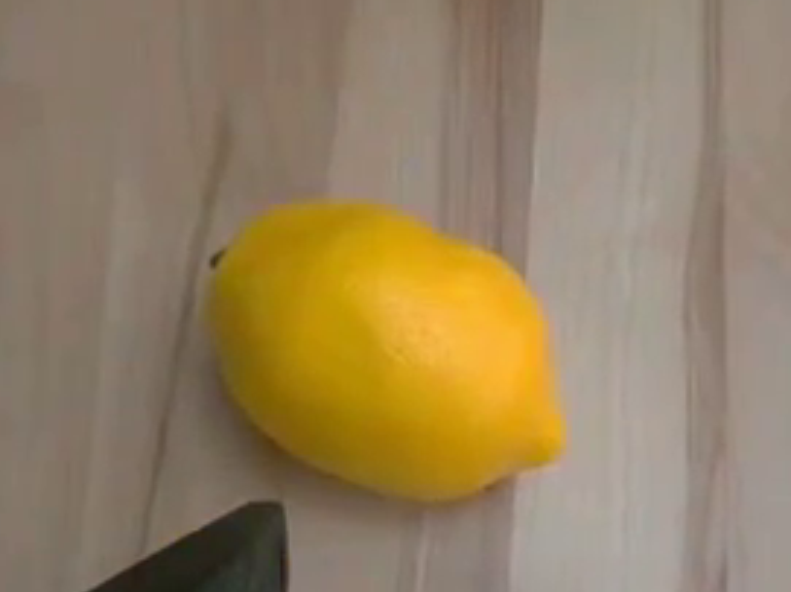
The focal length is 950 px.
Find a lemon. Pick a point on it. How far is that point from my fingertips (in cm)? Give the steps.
Where the fingertips would meet: pixel (575, 546), depth ≈ 10.9 cm
Lemon: pixel (377, 322), depth ≈ 15.5 cm
Ahead = object depth - fingertip depth = 15.5 - 10.9 = 4.6 cm
Right of the fingertips ≈ -2.8 cm
Down from the fingertips ≈ -2.9 cm
Total distance = √(ahead² + right² + down²) = √(4.6² + (-2.8)² + (-2.9)²) = 6.1 cm
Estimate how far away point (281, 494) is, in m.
0.191
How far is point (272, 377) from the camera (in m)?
0.159
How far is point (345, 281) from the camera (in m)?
0.157
